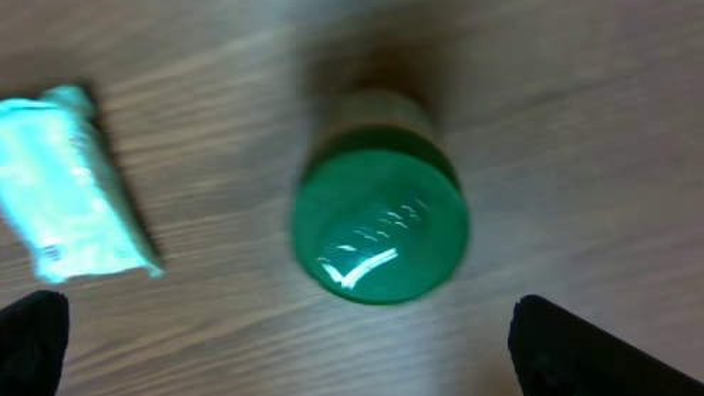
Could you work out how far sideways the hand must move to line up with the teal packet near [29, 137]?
Left 0.137 m.
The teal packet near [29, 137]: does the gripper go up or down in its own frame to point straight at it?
Down.
